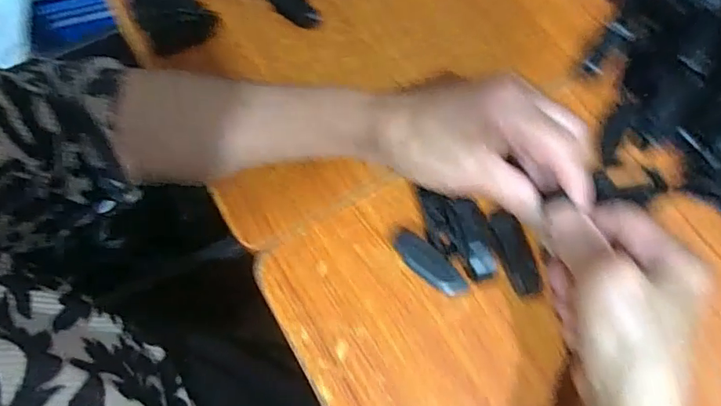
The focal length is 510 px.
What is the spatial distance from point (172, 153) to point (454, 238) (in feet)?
0.617

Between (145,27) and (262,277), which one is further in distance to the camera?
(145,27)

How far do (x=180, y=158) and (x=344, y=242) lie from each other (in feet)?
0.390

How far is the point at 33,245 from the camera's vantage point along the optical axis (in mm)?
363

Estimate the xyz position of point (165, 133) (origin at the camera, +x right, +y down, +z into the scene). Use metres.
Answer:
(-0.122, -0.043, 0.319)

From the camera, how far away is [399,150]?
1.001ft

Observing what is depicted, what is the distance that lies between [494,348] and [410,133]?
0.459 ft

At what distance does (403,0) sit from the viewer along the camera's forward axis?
0.413 meters

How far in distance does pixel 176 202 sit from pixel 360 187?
626 mm

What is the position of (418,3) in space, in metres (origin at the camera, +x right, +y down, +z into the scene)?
(0.047, -0.161, 0.412)

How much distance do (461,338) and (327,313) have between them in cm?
8.4

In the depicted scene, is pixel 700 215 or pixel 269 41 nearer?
pixel 700 215

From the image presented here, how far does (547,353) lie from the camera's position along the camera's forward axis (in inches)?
12.17

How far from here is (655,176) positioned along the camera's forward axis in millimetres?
348

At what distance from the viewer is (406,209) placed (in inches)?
13.59

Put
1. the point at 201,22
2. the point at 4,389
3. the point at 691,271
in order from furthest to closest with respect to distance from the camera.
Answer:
the point at 201,22, the point at 691,271, the point at 4,389

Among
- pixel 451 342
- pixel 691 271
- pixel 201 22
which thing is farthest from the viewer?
pixel 201 22

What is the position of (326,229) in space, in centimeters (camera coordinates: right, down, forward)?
(-2.3, 1.8, 34.2)

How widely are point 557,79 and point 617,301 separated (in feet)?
0.654

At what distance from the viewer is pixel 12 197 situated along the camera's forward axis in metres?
0.306

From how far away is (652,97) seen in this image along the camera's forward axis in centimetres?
34.9

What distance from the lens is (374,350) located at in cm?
31.4
